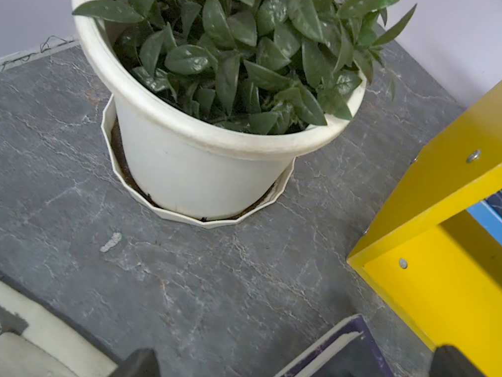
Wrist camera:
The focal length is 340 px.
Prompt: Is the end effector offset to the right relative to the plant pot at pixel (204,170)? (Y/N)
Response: Y

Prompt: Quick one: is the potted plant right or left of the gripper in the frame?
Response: left

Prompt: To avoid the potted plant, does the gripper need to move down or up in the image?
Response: down

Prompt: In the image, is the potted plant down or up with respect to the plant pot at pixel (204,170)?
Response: up

